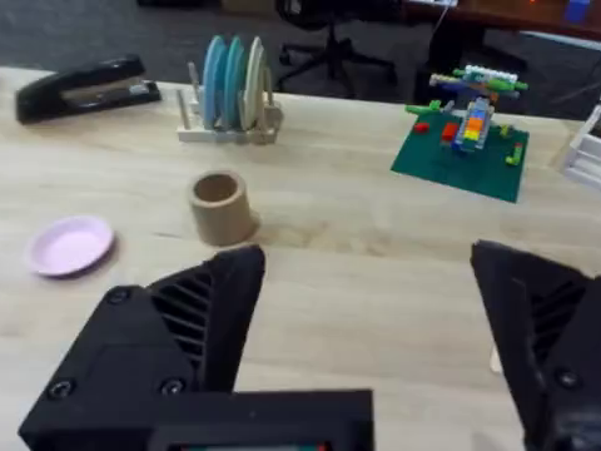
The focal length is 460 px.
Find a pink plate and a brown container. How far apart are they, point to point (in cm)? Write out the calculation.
Pink plate: pixel (71, 244), depth: about 47.0 cm
Brown container: pixel (220, 206), depth: about 44.7 cm
Difference in the image plane: about 16.5 cm
Depth difference = 47.0 - 44.7 = 2.3 cm
Distance = sqrt(difference in the image plane^2 + depth difference^2) = sqrt(16.5^2 + 2.3^2) = 16.7 cm
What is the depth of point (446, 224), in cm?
52.5
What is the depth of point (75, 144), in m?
0.593
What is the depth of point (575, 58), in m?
2.822
